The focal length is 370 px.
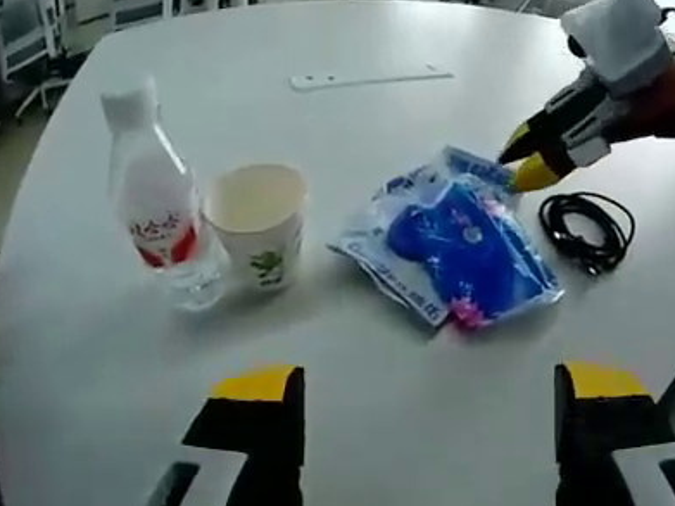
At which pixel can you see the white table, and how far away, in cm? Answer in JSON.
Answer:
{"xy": [385, 437], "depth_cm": 21.8}

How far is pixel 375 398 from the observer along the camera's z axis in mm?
236

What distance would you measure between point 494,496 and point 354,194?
29.4 centimetres

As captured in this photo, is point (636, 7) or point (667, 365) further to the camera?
point (667, 365)

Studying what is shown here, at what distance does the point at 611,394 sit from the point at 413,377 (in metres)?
0.178

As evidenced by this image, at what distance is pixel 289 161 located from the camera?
0.391 metres

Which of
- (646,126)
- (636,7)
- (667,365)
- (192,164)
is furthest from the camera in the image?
(192,164)

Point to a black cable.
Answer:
(587, 228)

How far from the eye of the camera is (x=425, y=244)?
0.297 meters

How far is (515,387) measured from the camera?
0.233 meters

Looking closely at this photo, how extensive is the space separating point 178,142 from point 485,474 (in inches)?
18.08

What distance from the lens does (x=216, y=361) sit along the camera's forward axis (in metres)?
0.250

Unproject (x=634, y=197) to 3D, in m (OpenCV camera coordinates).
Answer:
(0.401, -0.067, 0.373)

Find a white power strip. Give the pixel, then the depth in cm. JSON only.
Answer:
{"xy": [372, 76], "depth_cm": 54.1}

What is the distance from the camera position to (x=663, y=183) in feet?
1.313

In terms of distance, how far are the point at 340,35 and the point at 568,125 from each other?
1.922 feet

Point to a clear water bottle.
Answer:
(156, 204)

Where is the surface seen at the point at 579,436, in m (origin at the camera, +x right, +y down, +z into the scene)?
(0.052, 0.046, 0.064)

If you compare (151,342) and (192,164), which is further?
(192,164)

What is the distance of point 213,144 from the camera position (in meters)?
0.410

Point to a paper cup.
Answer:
[256, 225]

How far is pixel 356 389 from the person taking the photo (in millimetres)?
240
